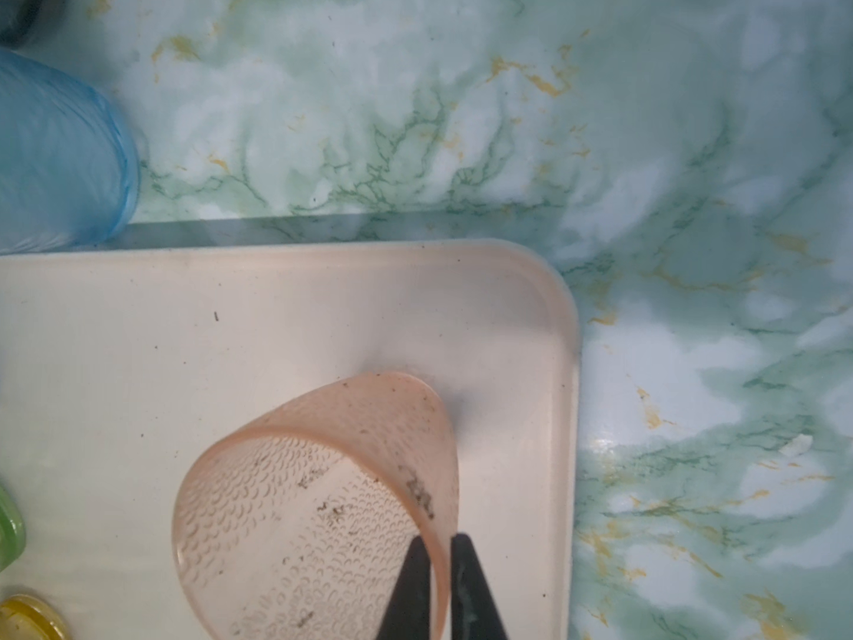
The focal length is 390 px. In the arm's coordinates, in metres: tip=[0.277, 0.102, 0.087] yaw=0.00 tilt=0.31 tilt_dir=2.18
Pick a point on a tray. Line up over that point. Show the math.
Tray: pixel (144, 349)
Where the gripper would land: (465, 419)
Offset right in the image ≈ -0.157 m
Offset up in the image ≈ 0.021 m
Image right, in the arm's axes = (cos(yaw), sin(yaw)) = (cos(0.00), sin(0.00)) = (1.000, 0.000)
Image up, in the arm's axes = (-sin(yaw), cos(yaw)) = (0.000, 1.000)
Move = offset right × image right + offset up × image up = -0.157 × (1.000, 0.000) + 0.021 × (0.000, 1.000) = (-0.157, 0.021) m
Goal = tip + move = (0.277, 0.102) + (-0.157, 0.021) = (0.120, 0.123) m
Distance to move = √((-0.157)² + 0.021²) = 0.158 m
Lined up to begin with (within 0.02 m)? 0.158 ≥ 0.02, so no
